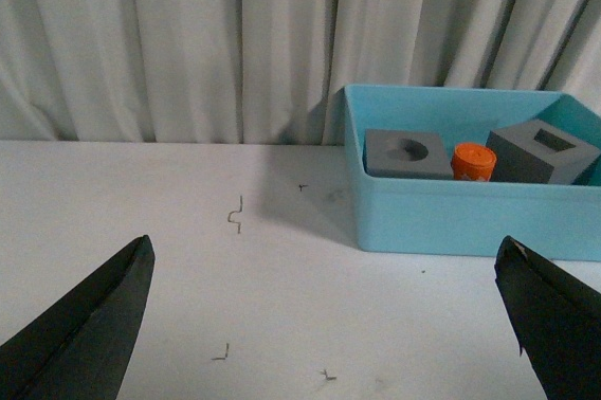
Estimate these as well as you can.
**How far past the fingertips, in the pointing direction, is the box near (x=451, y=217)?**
Roughly 25.9cm.

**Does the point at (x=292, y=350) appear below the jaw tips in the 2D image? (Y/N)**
Y.

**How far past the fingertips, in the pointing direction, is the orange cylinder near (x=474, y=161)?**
Roughly 32.9cm.

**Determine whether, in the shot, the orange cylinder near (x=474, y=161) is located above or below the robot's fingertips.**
The orange cylinder near (x=474, y=161) appears above the robot's fingertips in the shot.

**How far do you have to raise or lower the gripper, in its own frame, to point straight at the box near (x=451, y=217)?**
Move 20.2cm down.

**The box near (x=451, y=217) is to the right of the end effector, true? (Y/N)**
Y.

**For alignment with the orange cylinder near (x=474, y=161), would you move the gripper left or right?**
Should be right.

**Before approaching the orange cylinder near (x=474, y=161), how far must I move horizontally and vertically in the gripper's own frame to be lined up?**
The gripper should go 21.4cm right and 17.8cm down.

